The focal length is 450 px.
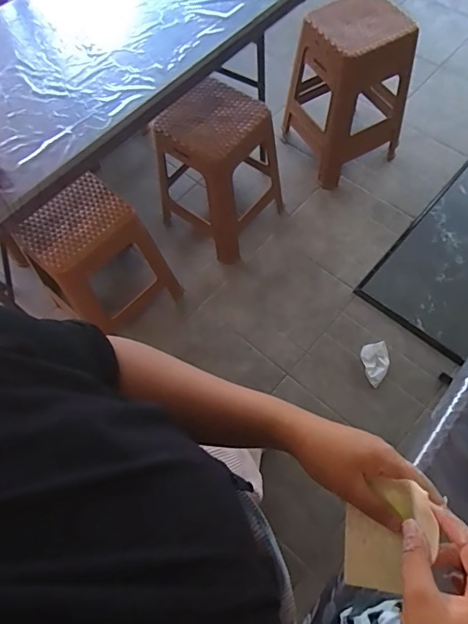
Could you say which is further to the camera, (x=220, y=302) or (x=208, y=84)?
(x=220, y=302)

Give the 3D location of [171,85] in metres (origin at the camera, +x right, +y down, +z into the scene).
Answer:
(-0.146, -0.531, 1.063)

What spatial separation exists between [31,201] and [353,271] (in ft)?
3.67

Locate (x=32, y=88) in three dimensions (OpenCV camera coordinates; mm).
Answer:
(-487, -540, 1098)

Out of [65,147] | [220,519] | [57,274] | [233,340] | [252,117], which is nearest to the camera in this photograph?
[220,519]

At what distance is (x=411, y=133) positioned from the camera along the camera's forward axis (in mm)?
1927

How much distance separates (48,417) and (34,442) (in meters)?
0.02

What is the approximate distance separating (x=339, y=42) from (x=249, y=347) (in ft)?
3.33

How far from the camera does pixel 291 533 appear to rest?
1331 mm

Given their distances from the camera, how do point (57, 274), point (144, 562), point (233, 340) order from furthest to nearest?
point (233, 340) → point (57, 274) → point (144, 562)

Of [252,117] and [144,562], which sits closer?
[144,562]

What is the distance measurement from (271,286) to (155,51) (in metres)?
0.84

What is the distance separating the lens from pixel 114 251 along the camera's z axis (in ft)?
4.21

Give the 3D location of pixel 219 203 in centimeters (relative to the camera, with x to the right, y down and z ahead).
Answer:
(-5.1, -37.0, 155.5)

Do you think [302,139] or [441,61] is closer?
[302,139]

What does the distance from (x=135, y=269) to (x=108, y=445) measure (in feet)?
5.03

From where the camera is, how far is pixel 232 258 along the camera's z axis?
1.73 meters

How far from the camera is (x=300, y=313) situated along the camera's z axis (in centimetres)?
158.9

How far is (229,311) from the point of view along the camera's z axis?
1.64 metres

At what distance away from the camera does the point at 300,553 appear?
4.234 feet

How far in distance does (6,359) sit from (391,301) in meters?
1.52

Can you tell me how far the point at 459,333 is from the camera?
4.965ft

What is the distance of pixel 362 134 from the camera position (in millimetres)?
1722
